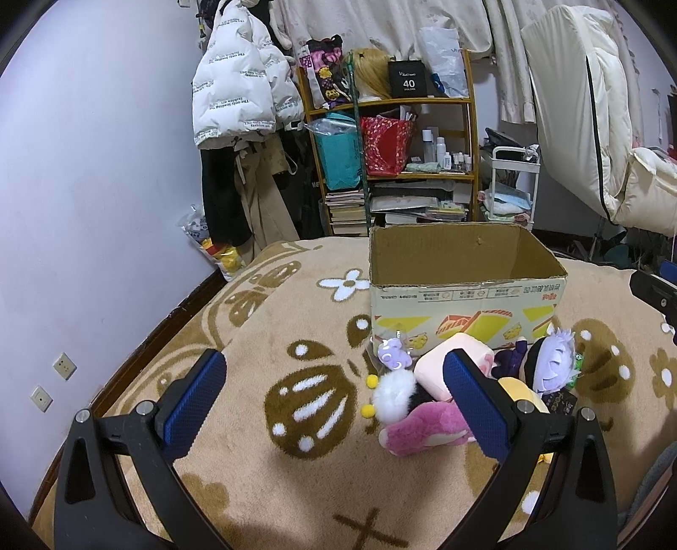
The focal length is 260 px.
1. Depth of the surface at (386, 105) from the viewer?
Estimated at 0.887 m.
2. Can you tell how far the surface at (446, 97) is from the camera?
Around 0.785 m.
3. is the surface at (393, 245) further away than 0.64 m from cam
no
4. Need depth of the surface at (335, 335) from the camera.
0.356 m or so.
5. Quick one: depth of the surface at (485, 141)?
Roughly 0.780 m from the viewpoint.
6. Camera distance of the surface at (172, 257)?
I'd say 1.059 m.
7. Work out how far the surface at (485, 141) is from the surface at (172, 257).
roughly 1.439 m
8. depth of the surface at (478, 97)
It's roughly 0.892 m from the lens.
